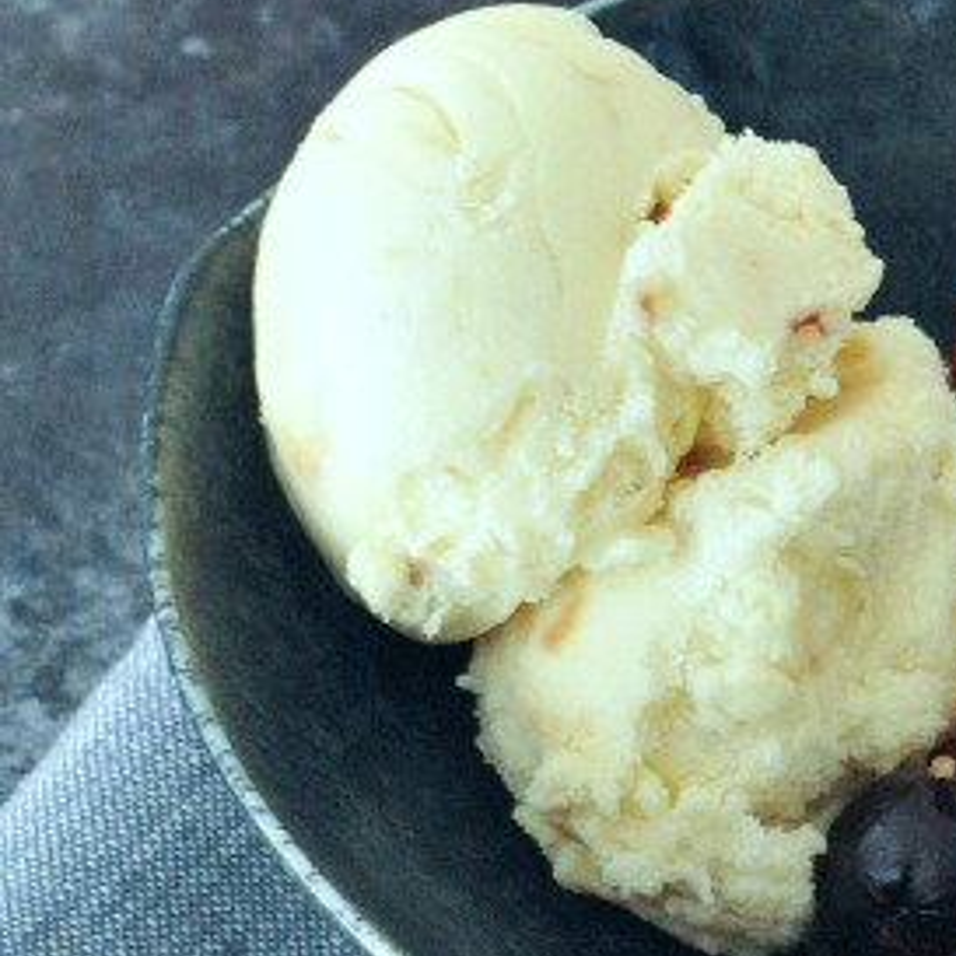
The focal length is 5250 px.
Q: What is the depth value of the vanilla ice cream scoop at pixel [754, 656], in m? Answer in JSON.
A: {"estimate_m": 0.450}
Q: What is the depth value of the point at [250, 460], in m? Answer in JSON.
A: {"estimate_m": 0.466}
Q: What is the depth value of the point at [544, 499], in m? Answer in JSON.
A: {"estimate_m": 0.449}
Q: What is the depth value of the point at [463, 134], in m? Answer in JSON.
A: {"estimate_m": 0.456}
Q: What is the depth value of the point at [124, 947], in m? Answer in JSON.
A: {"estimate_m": 0.488}
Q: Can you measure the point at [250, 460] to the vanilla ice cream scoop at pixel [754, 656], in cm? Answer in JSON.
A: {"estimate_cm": 5.1}
